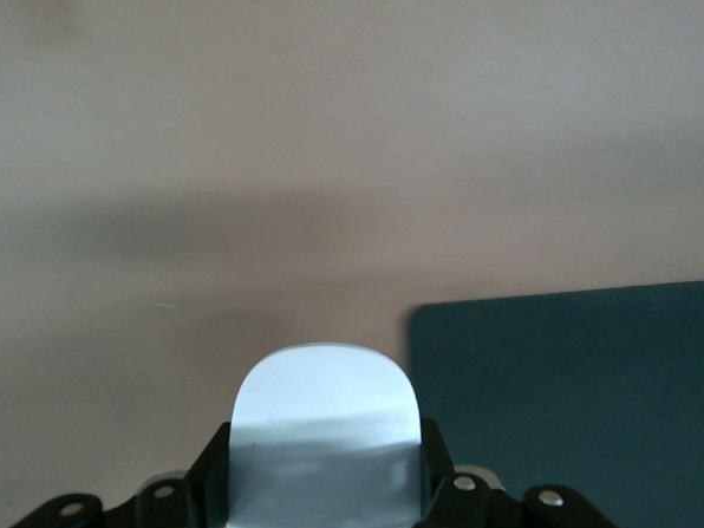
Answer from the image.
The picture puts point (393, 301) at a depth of 226 mm.
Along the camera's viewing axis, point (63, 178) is 206 mm out.
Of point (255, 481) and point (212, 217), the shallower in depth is point (255, 481).
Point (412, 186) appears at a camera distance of 212 mm.
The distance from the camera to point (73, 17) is 190 mm.
